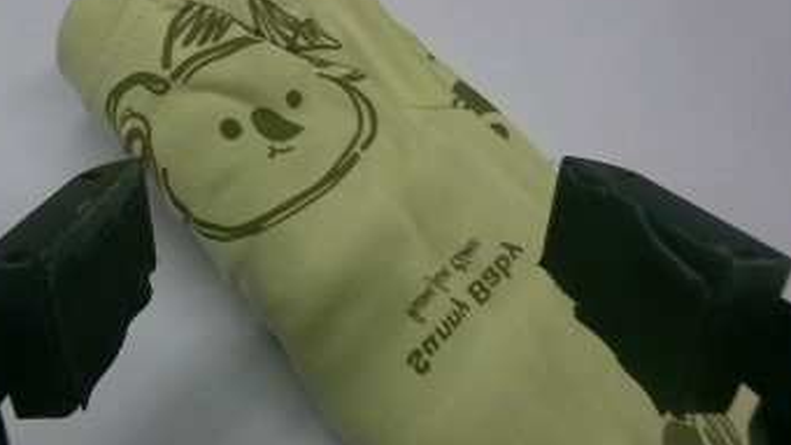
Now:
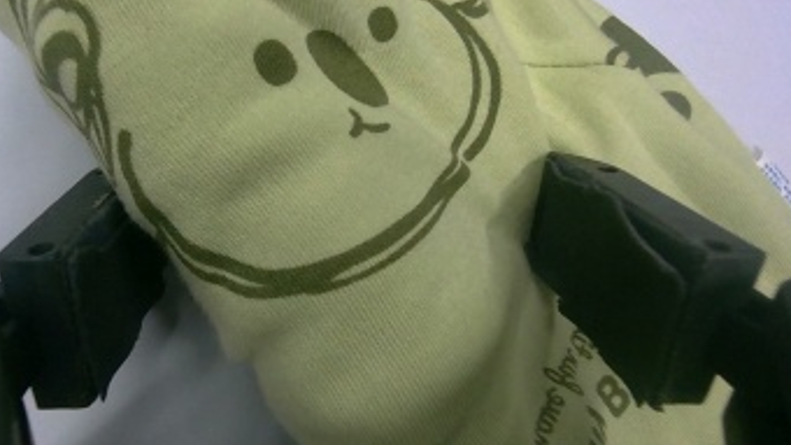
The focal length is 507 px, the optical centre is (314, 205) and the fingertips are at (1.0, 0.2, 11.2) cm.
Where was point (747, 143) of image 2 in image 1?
[545, 154]
